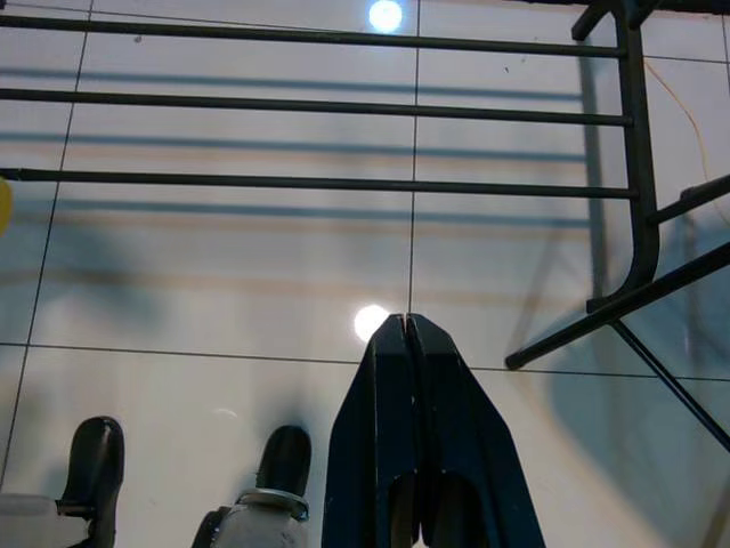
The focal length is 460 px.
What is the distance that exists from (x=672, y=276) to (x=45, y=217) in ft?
2.813

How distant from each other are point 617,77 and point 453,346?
869 millimetres

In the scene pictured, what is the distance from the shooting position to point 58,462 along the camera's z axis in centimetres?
64.7

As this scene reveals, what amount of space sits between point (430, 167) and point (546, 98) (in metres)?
0.228

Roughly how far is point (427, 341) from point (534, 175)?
71.6 cm

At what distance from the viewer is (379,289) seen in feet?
2.327

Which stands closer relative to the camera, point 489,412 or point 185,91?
point 489,412

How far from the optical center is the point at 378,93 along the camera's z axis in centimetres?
74.9

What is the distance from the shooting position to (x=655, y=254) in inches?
23.25

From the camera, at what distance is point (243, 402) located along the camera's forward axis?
2.205ft

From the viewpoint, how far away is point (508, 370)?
70.5 centimetres

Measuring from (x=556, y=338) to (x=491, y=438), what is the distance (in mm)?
601

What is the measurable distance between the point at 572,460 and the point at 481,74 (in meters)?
0.613

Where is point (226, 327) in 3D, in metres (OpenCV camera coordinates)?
(-0.200, 0.084, 0.693)

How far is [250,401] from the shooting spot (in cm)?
67.3

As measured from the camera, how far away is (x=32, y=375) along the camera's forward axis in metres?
0.668

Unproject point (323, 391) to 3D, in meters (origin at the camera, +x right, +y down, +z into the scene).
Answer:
(-0.056, 0.175, 0.680)

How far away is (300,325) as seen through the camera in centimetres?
69.6

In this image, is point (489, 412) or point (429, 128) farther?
point (429, 128)

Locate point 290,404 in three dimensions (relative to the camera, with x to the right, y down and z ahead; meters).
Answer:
(-0.103, 0.194, 0.674)
